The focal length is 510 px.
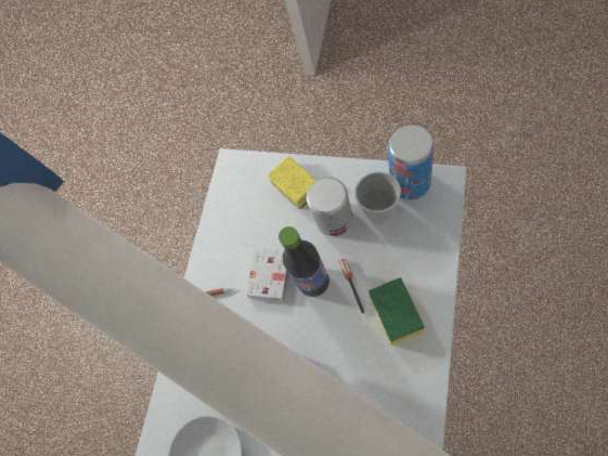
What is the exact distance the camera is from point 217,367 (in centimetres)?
30.8

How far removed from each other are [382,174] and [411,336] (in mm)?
295

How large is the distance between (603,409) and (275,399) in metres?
1.457

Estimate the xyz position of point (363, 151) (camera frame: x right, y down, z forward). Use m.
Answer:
(0.218, -0.280, 1.873)

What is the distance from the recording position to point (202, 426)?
0.891m

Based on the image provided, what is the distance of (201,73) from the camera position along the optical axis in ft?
7.073

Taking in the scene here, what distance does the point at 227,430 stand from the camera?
878mm

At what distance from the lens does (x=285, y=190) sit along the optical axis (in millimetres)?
1016

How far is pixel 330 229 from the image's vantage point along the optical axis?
960 millimetres

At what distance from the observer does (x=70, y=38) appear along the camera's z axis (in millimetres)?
2375

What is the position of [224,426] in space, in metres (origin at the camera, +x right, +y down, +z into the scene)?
(-0.135, 0.340, 0.878)

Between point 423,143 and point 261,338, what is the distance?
629 millimetres

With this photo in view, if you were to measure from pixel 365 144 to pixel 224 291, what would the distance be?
106.3 centimetres

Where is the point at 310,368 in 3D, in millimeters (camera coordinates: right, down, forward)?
(4, 89, 323)

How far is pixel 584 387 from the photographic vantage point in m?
1.443

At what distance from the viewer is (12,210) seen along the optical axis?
32.9 cm

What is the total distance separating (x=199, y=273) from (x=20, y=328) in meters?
1.184

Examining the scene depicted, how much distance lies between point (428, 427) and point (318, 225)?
1.318 feet
